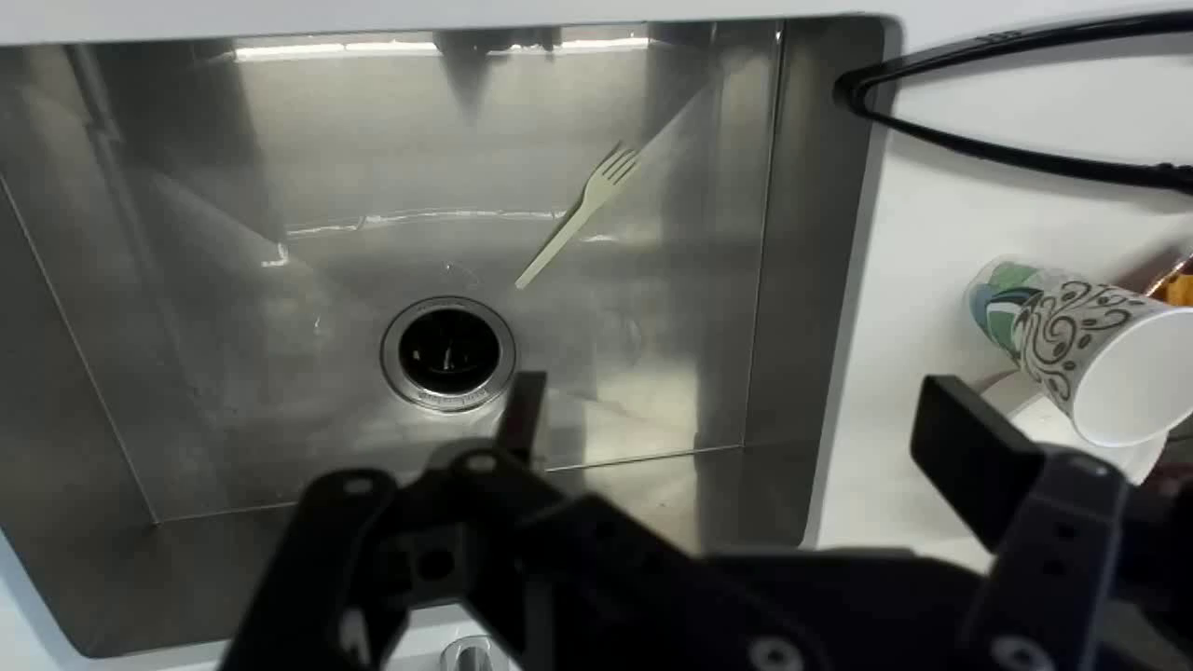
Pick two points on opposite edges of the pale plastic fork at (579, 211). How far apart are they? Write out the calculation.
Real size ≈ 15.1 cm
Opposite edges: (516, 286), (633, 149)
Size in pixels = √((633 − 516)² + (286 − 149)²) = 180 px
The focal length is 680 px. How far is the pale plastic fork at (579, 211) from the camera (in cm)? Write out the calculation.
Distance from the camera = focal length × real size ÷ size in pixels = 680 × 15.1 ÷ 180 = 57.0 cm
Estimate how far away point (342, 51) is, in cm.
48.2
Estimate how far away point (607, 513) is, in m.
0.095
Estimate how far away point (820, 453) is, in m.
0.516
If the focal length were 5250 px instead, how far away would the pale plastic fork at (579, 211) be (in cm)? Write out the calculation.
Distance from the camera = focal length × real size ÷ size in pixels = 5250 × 15.1 ÷ 180 = 440.4 cm
